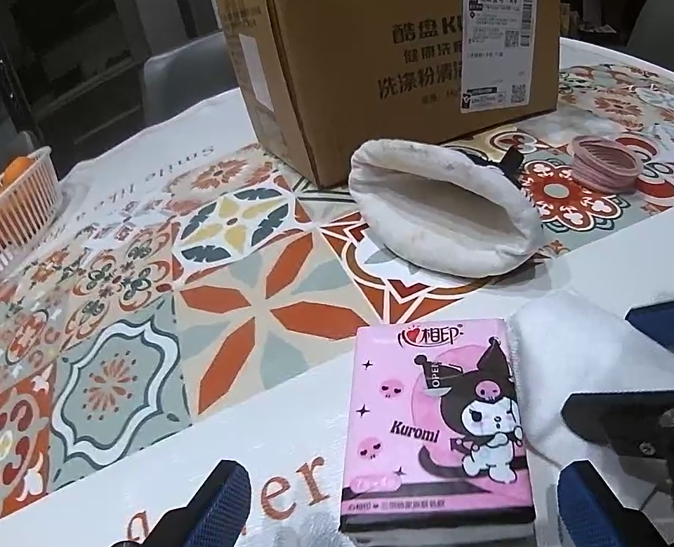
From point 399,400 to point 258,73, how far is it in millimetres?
245

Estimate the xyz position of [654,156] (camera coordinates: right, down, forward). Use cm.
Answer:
(22.8, -10.0, 25.0)

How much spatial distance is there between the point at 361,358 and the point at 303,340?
54mm

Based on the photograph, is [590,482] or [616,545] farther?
[590,482]

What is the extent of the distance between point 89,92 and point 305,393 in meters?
3.409

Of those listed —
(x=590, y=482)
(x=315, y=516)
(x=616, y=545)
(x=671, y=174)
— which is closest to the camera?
(x=616, y=545)

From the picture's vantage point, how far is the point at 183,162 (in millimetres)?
418

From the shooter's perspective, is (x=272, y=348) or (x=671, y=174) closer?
(x=272, y=348)

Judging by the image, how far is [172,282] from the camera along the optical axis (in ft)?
0.812

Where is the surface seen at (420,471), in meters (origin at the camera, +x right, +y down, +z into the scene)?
(0.021, 0.051, 0.101)

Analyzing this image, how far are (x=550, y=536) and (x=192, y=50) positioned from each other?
764 mm

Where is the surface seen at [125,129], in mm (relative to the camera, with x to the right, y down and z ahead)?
(-1615, -1136, 2873)

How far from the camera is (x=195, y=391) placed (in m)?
0.178

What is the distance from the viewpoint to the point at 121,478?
15.2 cm

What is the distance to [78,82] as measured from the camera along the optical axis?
275.3 cm

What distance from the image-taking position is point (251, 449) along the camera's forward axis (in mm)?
149

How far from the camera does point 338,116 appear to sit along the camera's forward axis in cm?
25.2

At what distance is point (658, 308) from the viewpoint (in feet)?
0.417

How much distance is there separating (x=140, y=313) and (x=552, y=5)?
1.197 feet

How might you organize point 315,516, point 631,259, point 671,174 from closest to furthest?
point 315,516, point 631,259, point 671,174

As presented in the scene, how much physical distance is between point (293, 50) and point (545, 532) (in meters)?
0.251

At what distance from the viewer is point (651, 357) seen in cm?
12.5

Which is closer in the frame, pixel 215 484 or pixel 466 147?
pixel 215 484
